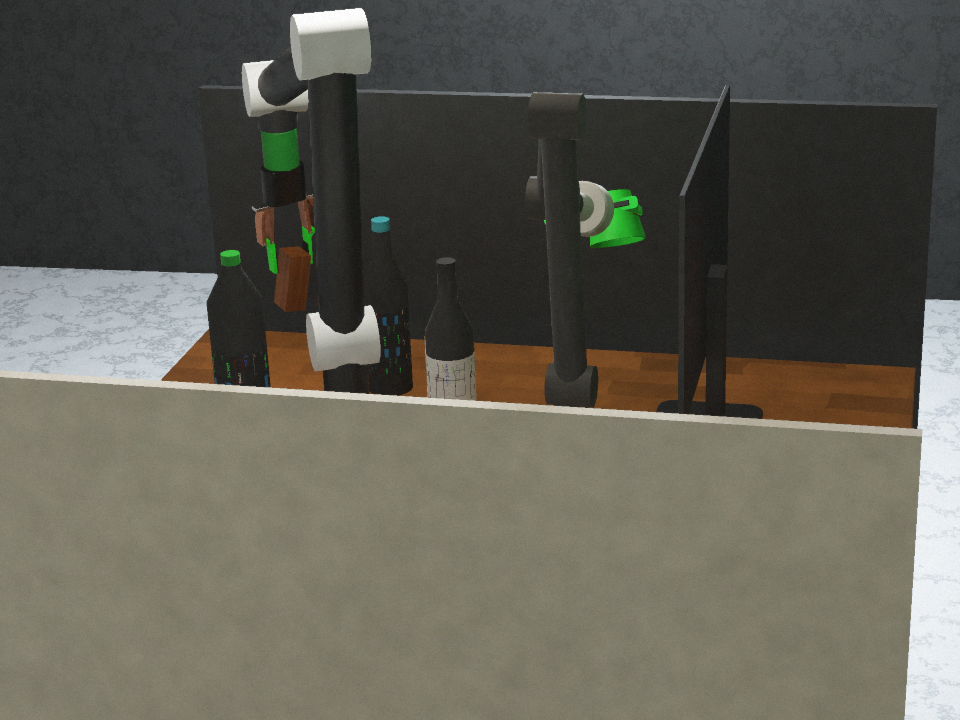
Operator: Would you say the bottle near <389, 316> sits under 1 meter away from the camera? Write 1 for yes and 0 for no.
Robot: 0
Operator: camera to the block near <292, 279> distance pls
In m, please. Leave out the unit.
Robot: 3.33
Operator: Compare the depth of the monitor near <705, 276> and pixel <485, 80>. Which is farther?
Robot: pixel <485, 80>
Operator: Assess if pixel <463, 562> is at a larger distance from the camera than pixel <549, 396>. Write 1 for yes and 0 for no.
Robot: 0
